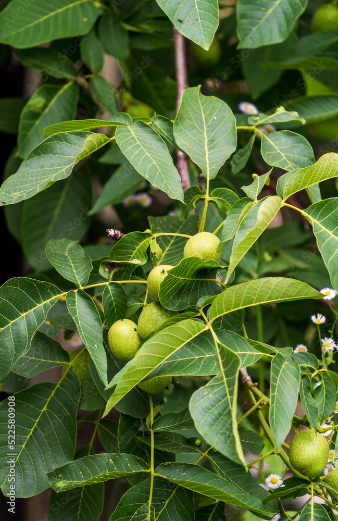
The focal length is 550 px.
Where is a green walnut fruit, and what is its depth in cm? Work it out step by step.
Pixel: (309, 453)
Edge pixels: (306, 429), (312, 477)
Size in the image = √((312 − 306)² + (477 − 429)²) = 48 px
Real size ≈ 4.5 cm
Distance = focal length × real size ÷ size in the image = 550 × 4.5 ÷ 48 = 51.6 cm
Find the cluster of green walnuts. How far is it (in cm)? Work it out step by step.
Pixel: (154, 311)
Edge pixels: (126, 360), (203, 232)
Size in the image = √((203 − 126)² + (360 − 232)²) = 149 px
Real size ≈ 14.7 cm
Distance = focal length × real size ÷ size in the image = 550 × 14.7 ÷ 149 = 54.3 cm
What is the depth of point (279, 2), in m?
0.769
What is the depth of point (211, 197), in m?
0.601
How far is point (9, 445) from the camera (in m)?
0.575
